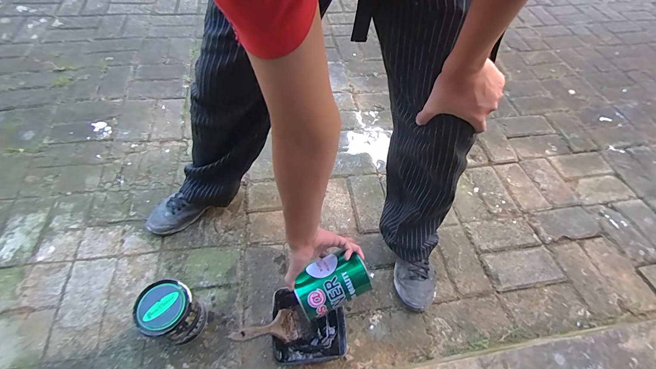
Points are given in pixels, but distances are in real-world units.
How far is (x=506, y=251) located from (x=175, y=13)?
70.13 inches

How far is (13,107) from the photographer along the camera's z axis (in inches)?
41.62

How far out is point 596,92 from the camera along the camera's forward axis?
133.9 cm

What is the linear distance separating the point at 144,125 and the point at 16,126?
0.385 m

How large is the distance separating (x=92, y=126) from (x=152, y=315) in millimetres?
774

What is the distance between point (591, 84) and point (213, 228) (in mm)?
1680

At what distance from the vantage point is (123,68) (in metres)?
1.254

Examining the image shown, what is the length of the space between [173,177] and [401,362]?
816 millimetres

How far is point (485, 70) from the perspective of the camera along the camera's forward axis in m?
0.419

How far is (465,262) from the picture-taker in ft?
2.800

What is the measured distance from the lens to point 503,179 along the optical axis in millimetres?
1069

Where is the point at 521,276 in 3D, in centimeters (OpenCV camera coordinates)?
(51.9, 24.6, 82.9)

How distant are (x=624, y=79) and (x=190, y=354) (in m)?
2.005

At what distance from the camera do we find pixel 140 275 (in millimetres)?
770

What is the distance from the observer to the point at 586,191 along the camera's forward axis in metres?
1.045

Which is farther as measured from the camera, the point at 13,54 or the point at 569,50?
the point at 569,50

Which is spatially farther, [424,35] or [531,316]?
[531,316]

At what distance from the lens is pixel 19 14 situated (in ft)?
4.577

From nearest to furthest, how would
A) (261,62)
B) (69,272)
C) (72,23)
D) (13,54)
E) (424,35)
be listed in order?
(261,62) < (424,35) < (69,272) < (13,54) < (72,23)

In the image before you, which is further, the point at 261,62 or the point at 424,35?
the point at 424,35

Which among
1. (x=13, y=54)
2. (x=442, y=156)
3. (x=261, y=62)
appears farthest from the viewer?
(x=13, y=54)

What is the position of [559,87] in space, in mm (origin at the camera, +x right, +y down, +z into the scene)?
(1042, -437, 1388)

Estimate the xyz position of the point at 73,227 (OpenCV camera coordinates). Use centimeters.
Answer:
(-68.5, 11.5, 83.0)
